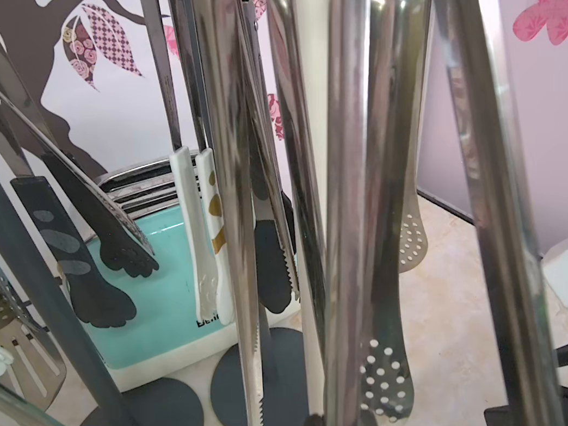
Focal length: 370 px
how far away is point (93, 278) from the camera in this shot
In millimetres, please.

272 millimeters.

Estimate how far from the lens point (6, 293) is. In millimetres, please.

222 millimeters.

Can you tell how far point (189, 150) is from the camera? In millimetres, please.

242 millimeters.

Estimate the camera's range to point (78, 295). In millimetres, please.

276 millimeters.

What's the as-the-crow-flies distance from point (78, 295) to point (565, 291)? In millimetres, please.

309 millimeters.

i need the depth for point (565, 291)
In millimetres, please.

172 millimeters.

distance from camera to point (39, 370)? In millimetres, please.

241 millimeters.

